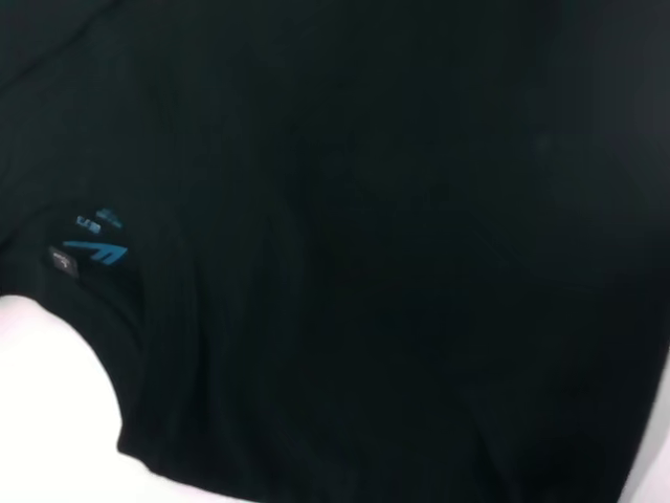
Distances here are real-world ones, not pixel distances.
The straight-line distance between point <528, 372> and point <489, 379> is 0.013 m.
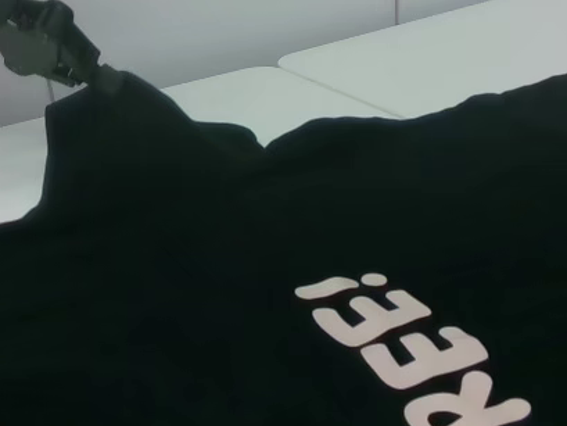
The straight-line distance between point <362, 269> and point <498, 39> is 0.474 m.
